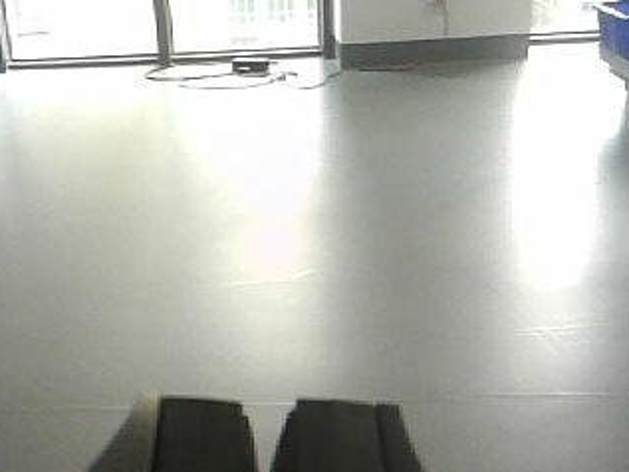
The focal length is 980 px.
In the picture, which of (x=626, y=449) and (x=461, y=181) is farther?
(x=461, y=181)

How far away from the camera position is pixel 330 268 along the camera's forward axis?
98.85 inches

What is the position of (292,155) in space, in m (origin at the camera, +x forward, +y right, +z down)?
(3.463, -0.078, -0.283)

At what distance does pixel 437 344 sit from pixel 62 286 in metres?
0.934

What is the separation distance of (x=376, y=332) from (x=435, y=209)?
82.0 centimetres

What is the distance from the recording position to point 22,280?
2439 millimetres

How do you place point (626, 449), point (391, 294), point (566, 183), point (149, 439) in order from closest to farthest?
point (149, 439) < point (626, 449) < point (391, 294) < point (566, 183)

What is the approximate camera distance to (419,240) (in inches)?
105.52

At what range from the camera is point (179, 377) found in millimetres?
1980

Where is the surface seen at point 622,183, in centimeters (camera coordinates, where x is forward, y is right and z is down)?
(309.7, 93.6, -16.0)

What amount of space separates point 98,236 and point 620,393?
1469 millimetres

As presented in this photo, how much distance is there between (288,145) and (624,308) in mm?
1595

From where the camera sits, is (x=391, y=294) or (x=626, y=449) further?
(x=391, y=294)

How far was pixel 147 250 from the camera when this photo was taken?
2.637m

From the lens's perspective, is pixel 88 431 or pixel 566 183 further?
pixel 566 183

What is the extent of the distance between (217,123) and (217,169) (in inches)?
23.85

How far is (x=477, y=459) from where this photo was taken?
1.726 meters

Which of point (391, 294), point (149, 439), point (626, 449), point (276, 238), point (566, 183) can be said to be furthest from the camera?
point (566, 183)

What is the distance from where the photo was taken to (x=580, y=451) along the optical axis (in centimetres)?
175.3

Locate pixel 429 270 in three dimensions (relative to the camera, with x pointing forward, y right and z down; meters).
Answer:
(2.492, 0.288, 0.088)

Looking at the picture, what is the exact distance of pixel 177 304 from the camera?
7.600 feet

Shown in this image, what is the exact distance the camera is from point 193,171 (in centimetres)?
330.3
